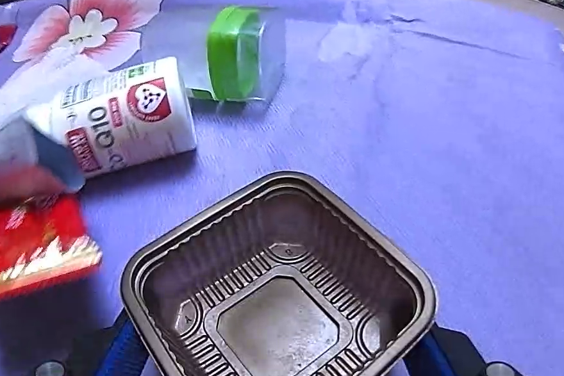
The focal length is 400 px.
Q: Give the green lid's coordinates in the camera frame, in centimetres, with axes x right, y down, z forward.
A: [-2.0, -7.5, 18.2]
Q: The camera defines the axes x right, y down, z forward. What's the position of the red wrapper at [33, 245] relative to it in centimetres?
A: [-8.2, 1.7, 11.6]
